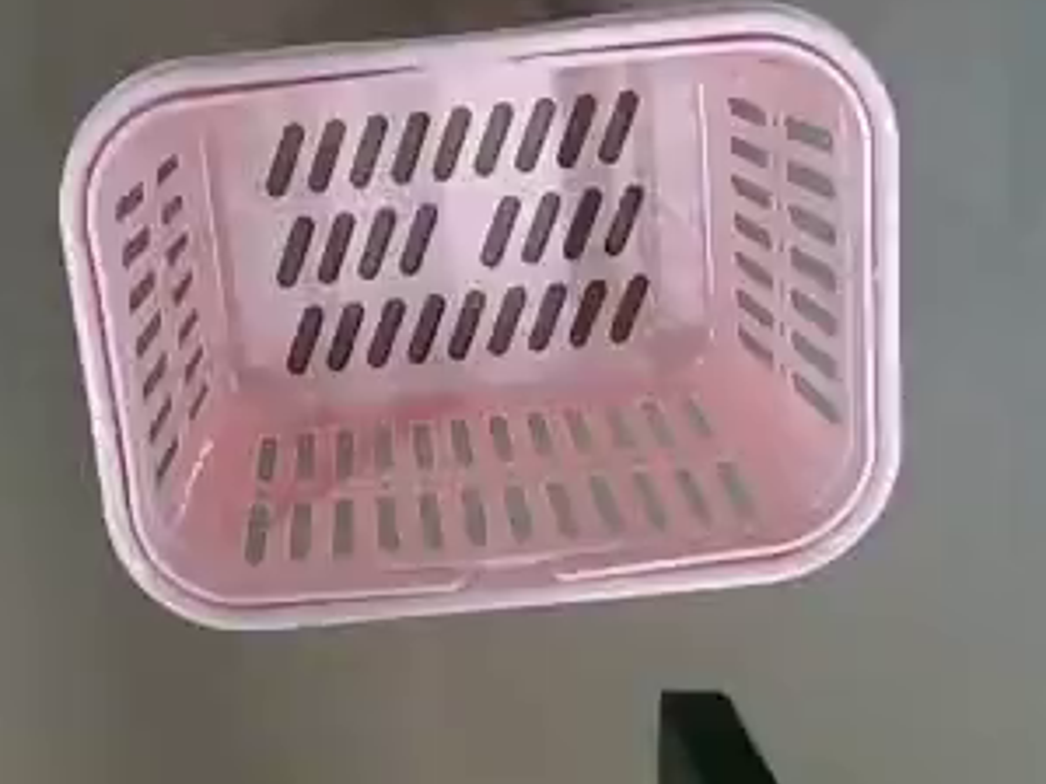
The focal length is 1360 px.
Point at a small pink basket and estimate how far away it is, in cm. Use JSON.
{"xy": [505, 320], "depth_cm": 61.3}
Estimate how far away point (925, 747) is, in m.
0.65
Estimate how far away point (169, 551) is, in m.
0.48
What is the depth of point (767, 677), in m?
0.65
